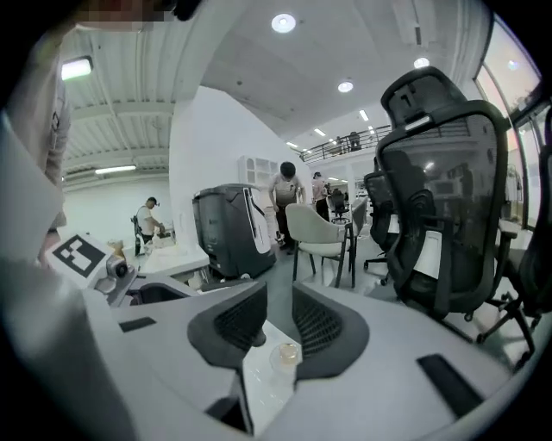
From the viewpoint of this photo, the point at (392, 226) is 2.9 feet away.
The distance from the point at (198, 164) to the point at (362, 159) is 17.2 feet.
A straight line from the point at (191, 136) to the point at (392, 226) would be 8.0 feet long.
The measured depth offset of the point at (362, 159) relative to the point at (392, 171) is 12.4 feet.
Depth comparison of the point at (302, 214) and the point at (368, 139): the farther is the point at (368, 139).
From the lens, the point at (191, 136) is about 4.5 feet away.
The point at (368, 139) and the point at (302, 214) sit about 17.4 feet from each other.
